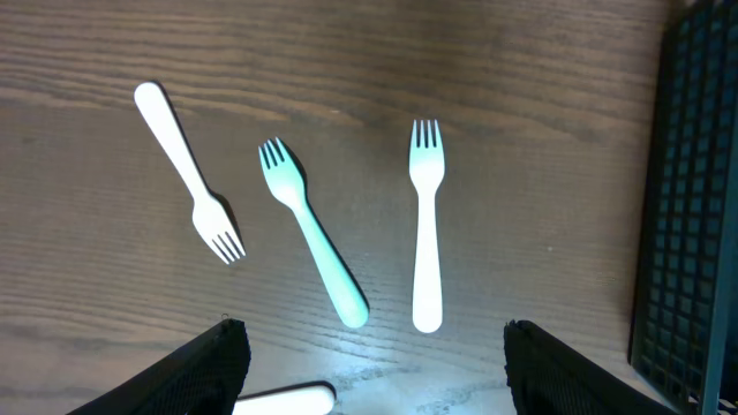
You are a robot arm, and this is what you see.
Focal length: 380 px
After the wrist spins the camera 360 degrees about its viewing axis, where does the white handle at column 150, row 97 appear, left or right?
1) right
2) left
2

Would the white handle appear on the right or left if this photo were shown unmirrored?
1) left
2) right
1

